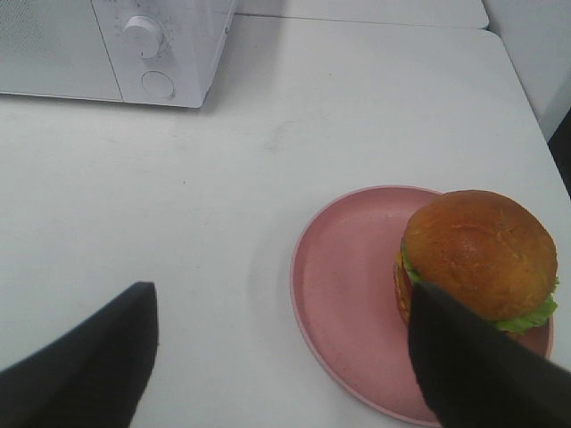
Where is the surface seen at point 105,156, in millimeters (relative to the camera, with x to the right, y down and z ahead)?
(-194, -43, 485)

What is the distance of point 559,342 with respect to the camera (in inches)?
14.24

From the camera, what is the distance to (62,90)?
514mm

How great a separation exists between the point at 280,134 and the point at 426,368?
0.42 m

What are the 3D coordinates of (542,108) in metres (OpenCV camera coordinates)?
(0.314, -0.108, 0.550)

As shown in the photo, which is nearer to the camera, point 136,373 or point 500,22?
point 136,373

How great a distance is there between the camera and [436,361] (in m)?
0.11

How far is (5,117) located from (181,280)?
31.6 centimetres

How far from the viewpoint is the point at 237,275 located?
1.287ft

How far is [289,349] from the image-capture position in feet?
1.15

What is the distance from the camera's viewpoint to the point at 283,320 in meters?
0.37

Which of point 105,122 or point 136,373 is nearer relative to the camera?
point 136,373

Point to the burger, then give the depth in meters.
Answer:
(479, 252), 0.299 meters

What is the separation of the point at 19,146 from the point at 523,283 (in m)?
0.50

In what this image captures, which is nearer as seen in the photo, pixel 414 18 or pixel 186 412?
pixel 186 412

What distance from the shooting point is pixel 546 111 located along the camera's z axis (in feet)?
1.78

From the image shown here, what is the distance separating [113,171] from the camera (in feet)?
1.54

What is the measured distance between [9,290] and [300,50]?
456mm
